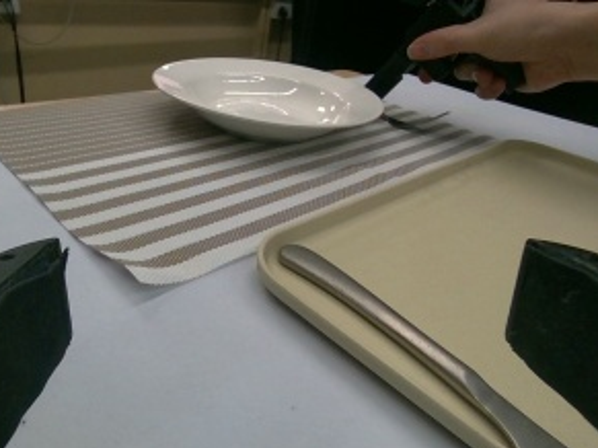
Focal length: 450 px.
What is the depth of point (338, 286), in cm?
21.6
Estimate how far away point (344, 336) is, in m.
0.18
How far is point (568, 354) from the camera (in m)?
0.08
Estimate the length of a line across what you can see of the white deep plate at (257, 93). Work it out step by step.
Actual size ≈ 19.3 cm
Edge pixels: (157, 86), (381, 114)
Apparent size = √((381 − 157)² + (114 − 86)²) = 226 px
